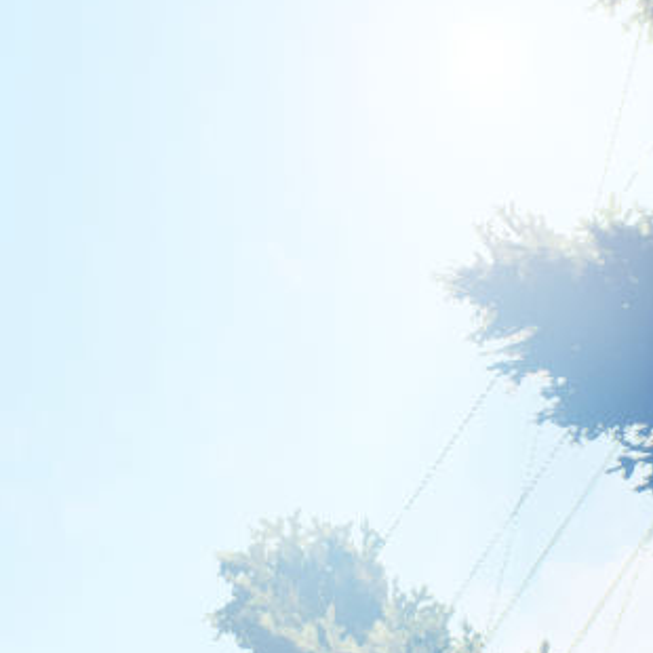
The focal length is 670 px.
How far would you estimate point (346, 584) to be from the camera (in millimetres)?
8438

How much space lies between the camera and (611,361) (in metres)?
6.86

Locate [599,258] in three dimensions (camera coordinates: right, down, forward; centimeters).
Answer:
(314, -75, 759)

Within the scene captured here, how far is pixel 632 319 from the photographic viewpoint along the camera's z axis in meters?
7.12

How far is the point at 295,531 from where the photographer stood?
8351 mm

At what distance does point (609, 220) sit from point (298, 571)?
571 centimetres

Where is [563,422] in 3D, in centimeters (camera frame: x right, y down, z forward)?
(293, 121, 803)

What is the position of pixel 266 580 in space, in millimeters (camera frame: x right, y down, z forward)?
(-842, 3714, 9560)

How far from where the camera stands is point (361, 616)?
28.1ft

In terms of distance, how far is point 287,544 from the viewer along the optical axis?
8337 mm

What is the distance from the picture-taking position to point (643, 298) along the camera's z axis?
7.07 metres

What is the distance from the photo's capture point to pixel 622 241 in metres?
7.52

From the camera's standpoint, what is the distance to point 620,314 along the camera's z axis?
712cm

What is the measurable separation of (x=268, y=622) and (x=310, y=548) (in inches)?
39.4
